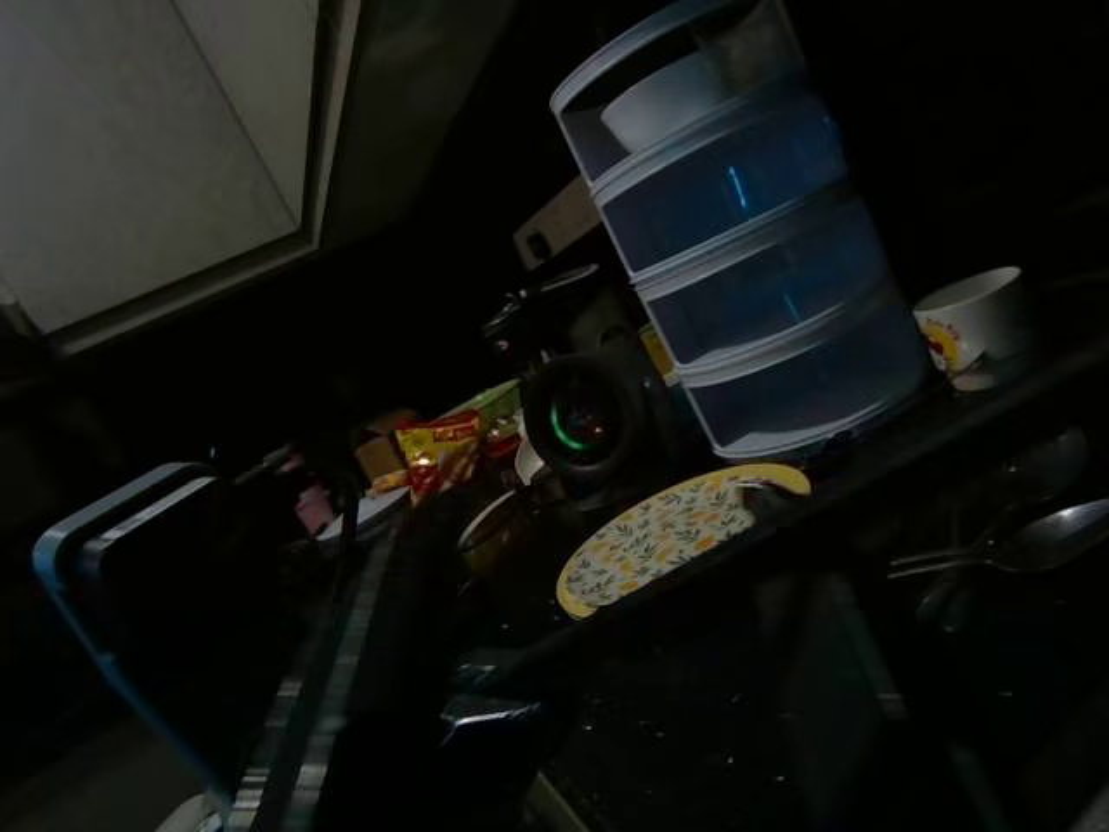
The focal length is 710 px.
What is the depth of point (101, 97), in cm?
90.6
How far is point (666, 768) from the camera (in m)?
0.347
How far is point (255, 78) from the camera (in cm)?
85.4
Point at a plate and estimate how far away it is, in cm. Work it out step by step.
Position in the image: (695, 515)
Endpoints: (557, 590), (785, 466)
Size in pixels = sqrt((785 - 557)^2 + (590 - 466)^2) = 260 px
Real size: about 20.6 cm
Distance from the camera = focal length * real size / size in pixels = 710 * 20.6 / 260 = 56.3 cm
